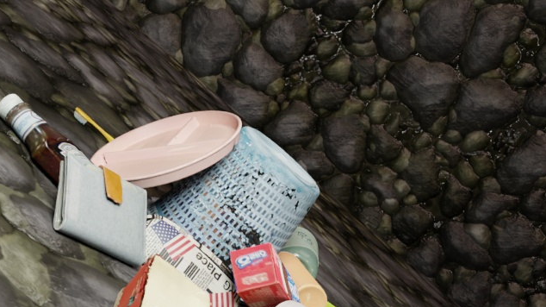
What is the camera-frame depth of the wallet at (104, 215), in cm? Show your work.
Opposite edges: (61, 146), (137, 267)
True size across the view: about 16.9 cm
Size in pixels = sqrt((137 - 61)^2 + (267 - 146)^2) = 143 px
Focal length: about 790 px
Depth = focal length * true size / size in pixels = 790 * 16.9 / 143 = 93.4 cm
